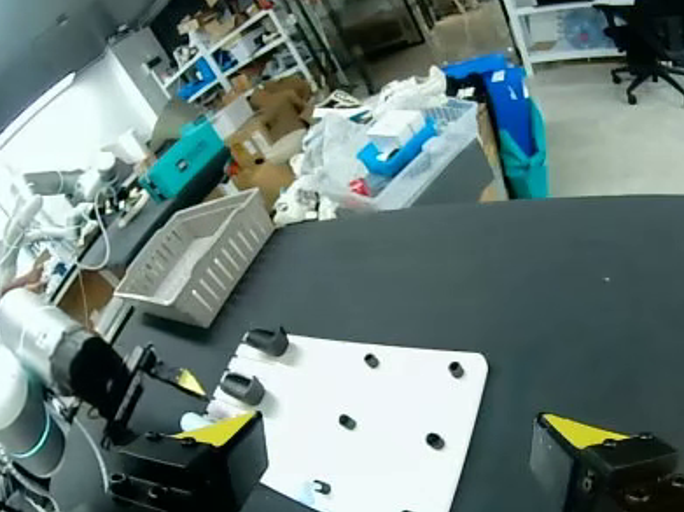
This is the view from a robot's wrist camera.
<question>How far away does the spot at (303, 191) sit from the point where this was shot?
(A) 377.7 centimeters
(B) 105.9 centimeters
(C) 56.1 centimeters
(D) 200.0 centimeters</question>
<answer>B</answer>
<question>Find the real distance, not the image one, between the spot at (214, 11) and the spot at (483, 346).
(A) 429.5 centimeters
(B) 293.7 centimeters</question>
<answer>A</answer>
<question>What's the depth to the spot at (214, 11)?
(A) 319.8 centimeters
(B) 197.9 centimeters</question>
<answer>A</answer>
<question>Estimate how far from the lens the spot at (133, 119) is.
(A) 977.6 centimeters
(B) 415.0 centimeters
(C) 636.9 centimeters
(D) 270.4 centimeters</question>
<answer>B</answer>
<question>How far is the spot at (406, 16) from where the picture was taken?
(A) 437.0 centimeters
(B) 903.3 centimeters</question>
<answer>A</answer>
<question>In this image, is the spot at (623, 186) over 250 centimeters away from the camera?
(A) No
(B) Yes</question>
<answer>A</answer>
